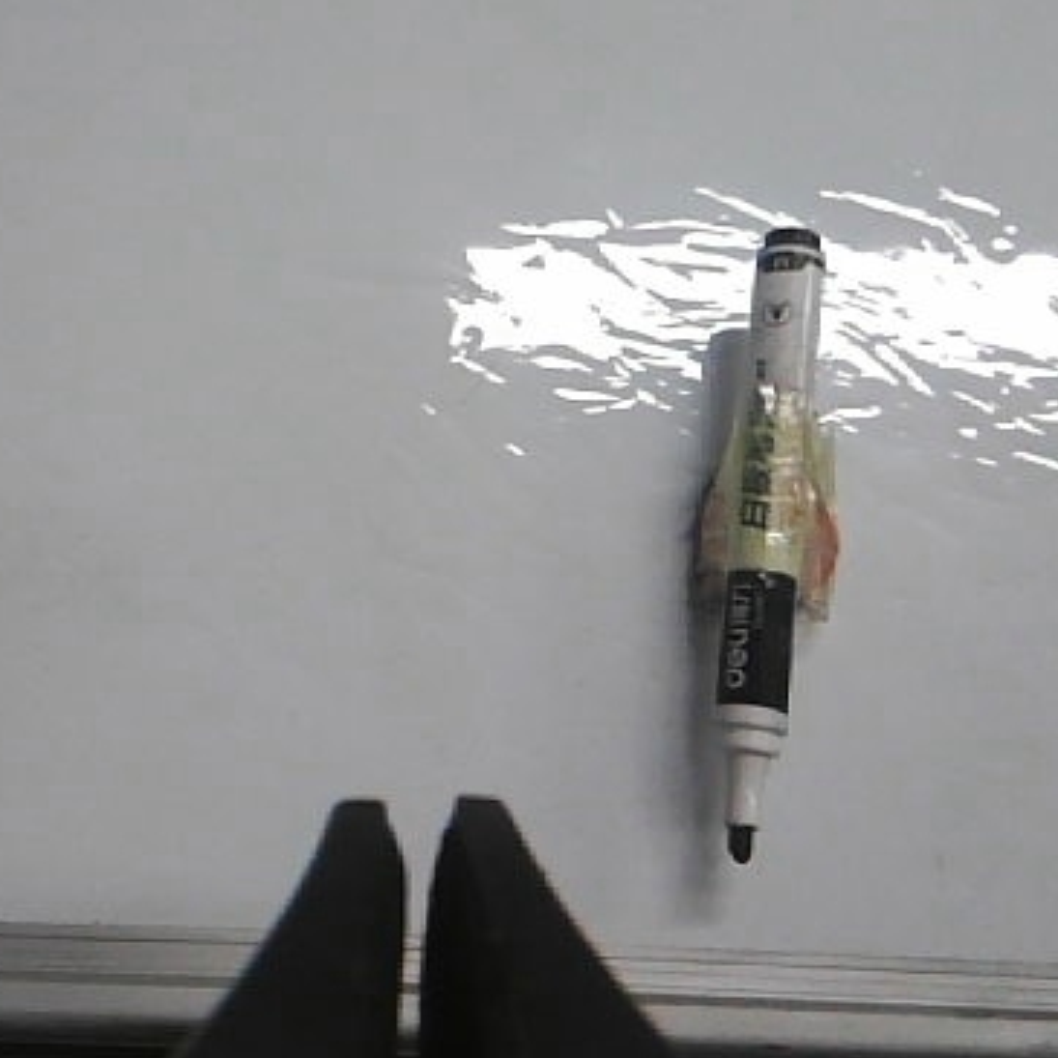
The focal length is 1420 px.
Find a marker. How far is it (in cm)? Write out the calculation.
Position in the image: (772, 439)
Endpoints: (766, 775), (774, 230)
Size in pixels = sqrt((774 - 766)**2 + (775 - 230)**2) = 545 px
True size ~ 11.9 cm
Distance from the camera = focal length * true size / size in pixels = 1420 * 11.9 / 545 = 31.0 cm
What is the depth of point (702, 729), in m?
0.306
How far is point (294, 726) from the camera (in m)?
0.300
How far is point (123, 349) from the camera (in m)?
0.327
